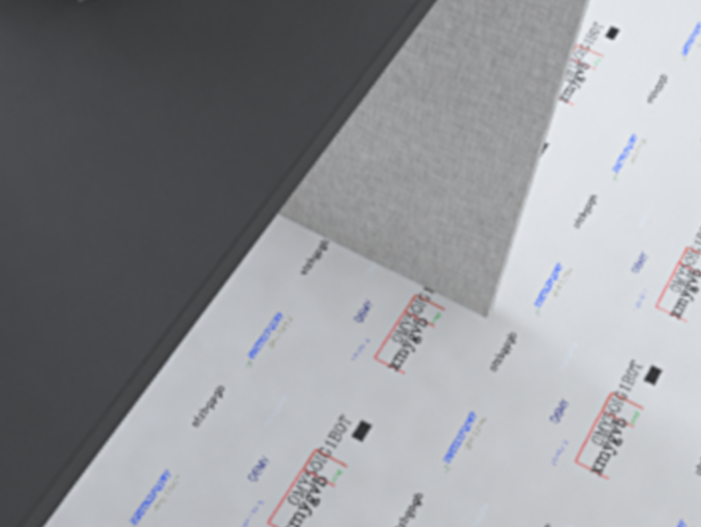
[INFO] camera-to-spot at (465, 231) distance: 187 cm.
[INFO] camera-to-spot at (275, 58) distance: 97 cm.
[INFO] camera-to-spot at (390, 418) distance: 186 cm.
[INFO] camera-to-spot at (372, 18) distance: 100 cm.
